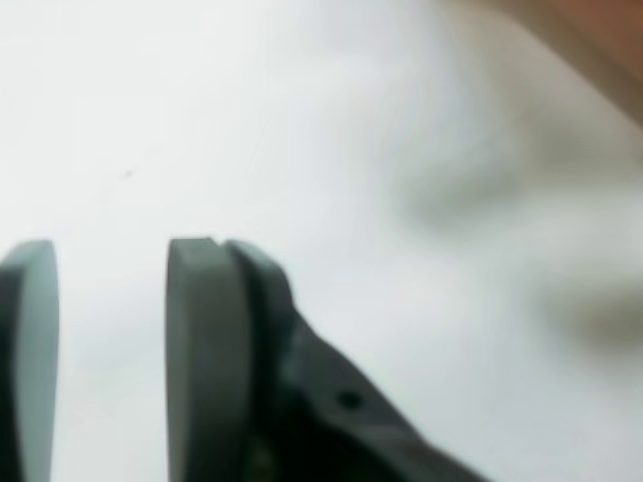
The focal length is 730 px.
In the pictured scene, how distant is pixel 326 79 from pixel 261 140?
24 millimetres

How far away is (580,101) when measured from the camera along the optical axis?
21.3 cm

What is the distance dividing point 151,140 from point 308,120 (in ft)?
0.135

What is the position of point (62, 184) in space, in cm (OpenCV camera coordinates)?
(-6.7, -1.6, 18.5)

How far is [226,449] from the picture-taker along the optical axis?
0.283 ft

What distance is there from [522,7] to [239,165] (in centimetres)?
8.5

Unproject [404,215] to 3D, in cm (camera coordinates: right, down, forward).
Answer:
(1.9, -0.6, 19.8)

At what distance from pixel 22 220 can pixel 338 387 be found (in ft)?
0.403

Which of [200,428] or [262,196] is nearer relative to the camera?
[200,428]

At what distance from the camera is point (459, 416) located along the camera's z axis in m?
0.187

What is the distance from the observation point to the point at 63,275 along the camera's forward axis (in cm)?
17.8

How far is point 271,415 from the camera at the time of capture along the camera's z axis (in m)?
0.087

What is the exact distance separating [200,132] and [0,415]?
0.407 ft

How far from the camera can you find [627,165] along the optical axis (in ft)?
0.694

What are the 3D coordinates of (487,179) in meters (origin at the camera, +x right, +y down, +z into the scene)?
(0.040, -0.015, 0.204)

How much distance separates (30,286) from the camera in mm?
93

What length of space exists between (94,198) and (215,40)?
0.174 ft

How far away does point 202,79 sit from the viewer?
0.198 m

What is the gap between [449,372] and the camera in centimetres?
19.0
